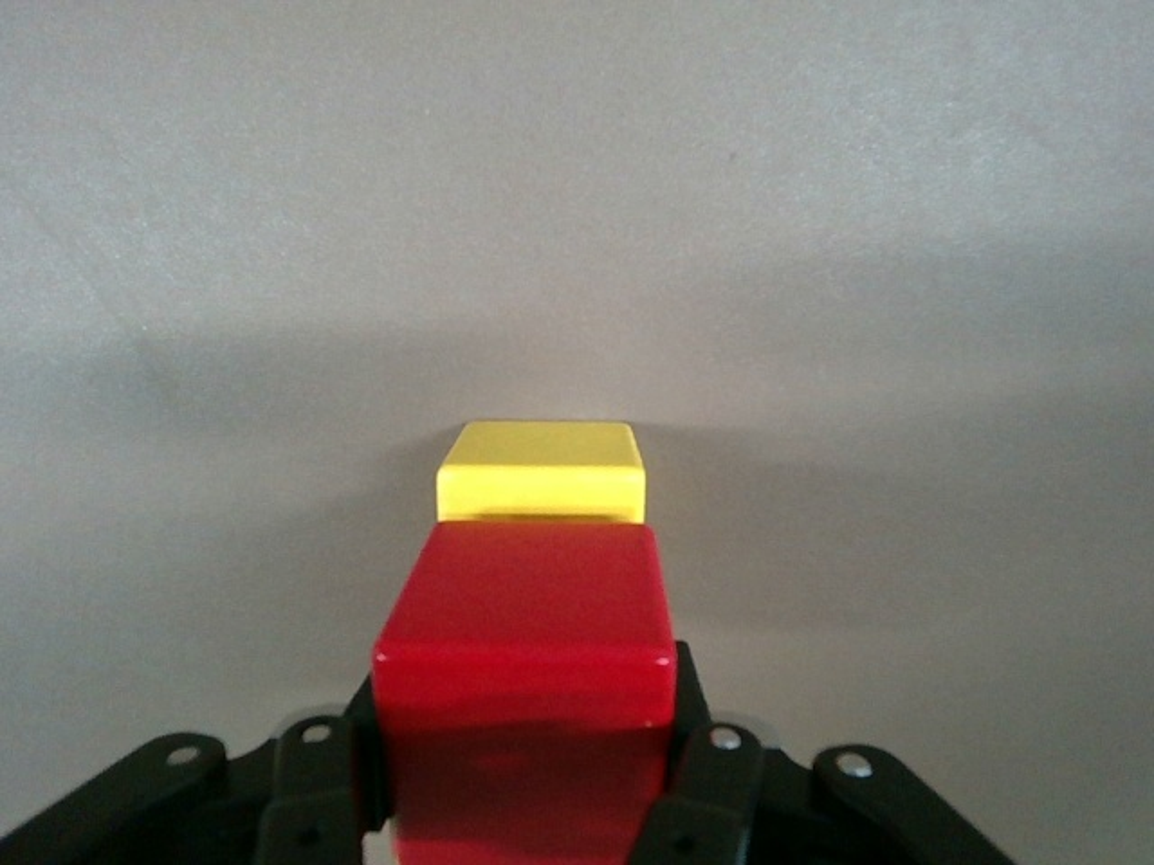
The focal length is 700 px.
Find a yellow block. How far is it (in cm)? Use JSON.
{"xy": [511, 469], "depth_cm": 16.9}
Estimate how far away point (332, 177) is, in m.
0.20
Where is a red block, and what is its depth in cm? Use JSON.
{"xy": [527, 656], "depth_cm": 11.6}
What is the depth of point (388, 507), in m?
0.22
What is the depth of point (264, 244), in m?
0.20
